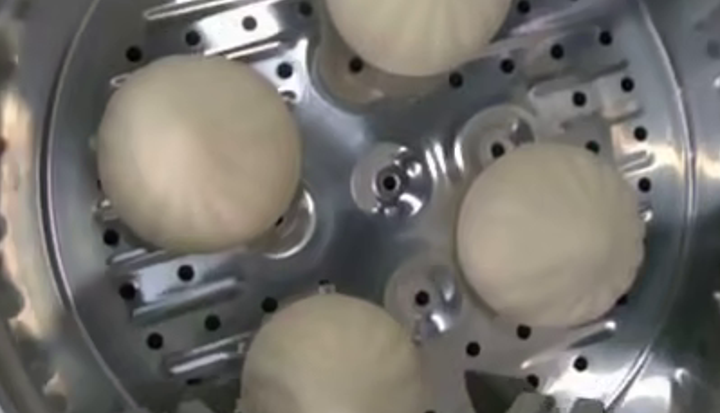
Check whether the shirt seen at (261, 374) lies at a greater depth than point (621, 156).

no shirt visible

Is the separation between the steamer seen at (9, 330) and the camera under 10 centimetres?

no

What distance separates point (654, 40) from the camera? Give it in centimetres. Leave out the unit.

26.3

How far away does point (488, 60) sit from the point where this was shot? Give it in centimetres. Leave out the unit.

26.4

